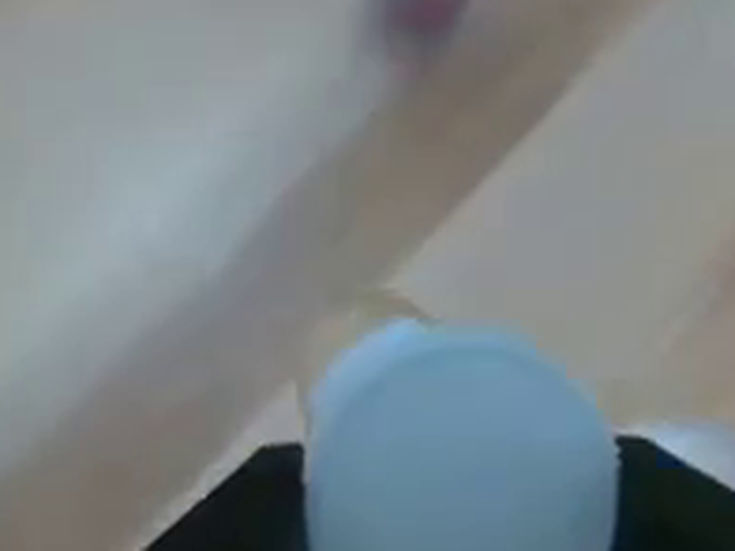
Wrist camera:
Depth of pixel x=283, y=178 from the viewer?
25.5 centimetres.
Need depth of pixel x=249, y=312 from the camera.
25.1 centimetres.
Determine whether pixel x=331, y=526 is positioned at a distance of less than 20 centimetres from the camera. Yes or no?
Yes.
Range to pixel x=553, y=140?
25.8 centimetres.
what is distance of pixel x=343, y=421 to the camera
9.8 centimetres.
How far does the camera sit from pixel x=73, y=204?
25.2 centimetres.
